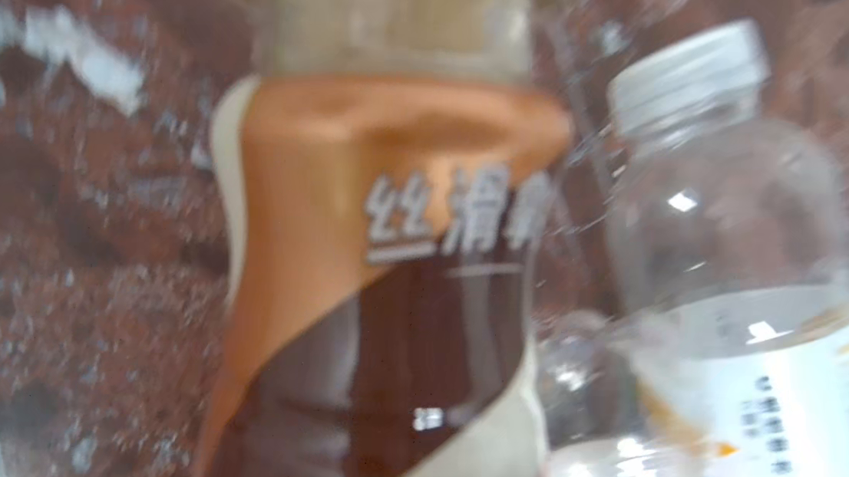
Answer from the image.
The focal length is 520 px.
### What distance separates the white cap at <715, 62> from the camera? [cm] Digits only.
15.1

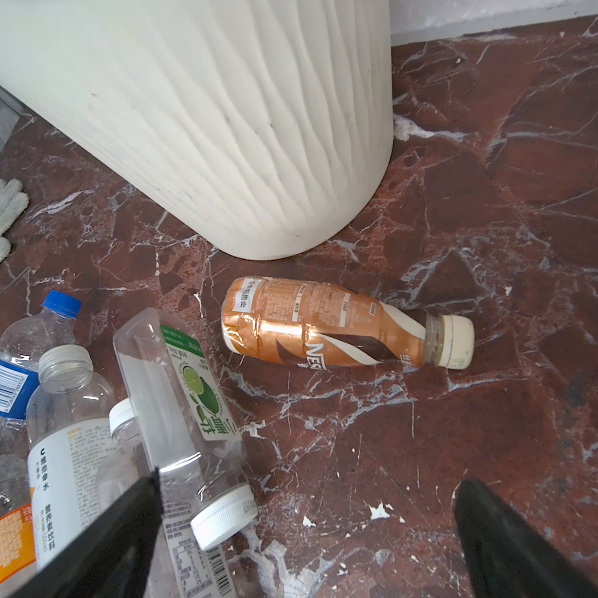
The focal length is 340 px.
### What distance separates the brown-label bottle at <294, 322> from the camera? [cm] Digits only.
21.8

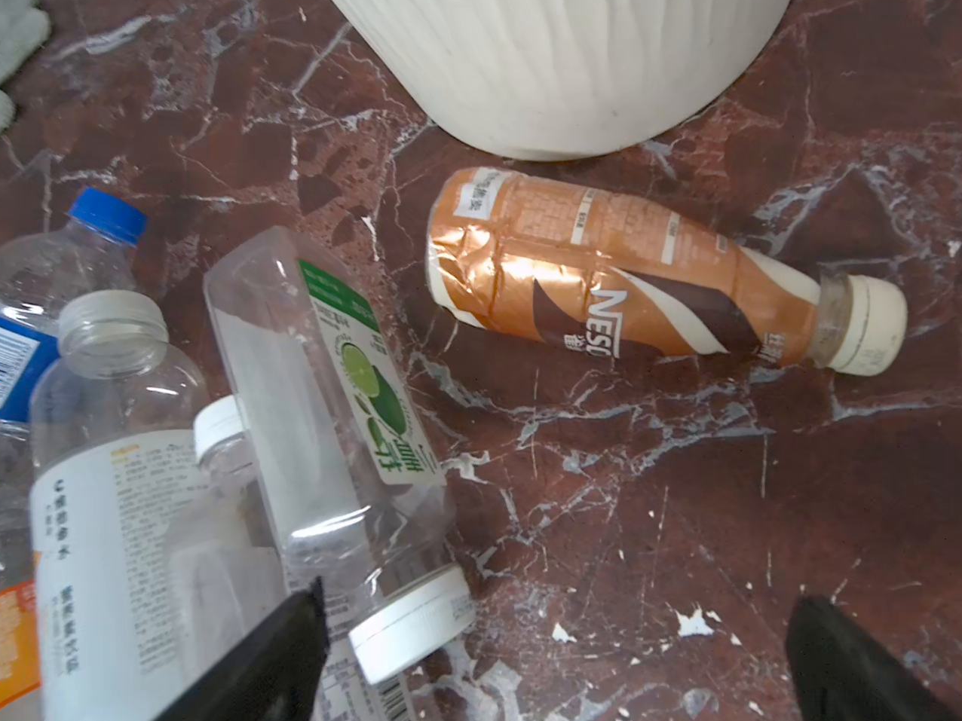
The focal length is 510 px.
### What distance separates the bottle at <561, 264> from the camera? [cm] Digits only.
17.1

